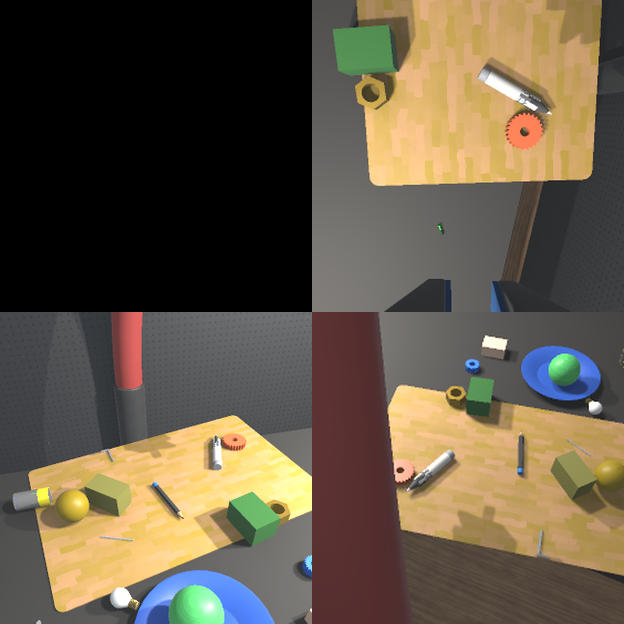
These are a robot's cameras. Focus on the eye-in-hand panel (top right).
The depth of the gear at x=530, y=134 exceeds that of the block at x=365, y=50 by 66 mm.
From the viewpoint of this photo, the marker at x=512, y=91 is 362 mm away.
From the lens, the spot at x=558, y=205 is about 1024 mm away.
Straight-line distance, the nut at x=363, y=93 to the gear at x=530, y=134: 239 mm.
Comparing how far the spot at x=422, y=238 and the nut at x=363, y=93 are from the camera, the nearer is the nut at x=363, y=93.
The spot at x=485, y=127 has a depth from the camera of 385 mm.
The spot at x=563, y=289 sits 889 mm from the camera.
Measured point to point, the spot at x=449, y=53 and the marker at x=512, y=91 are 102 mm apart.
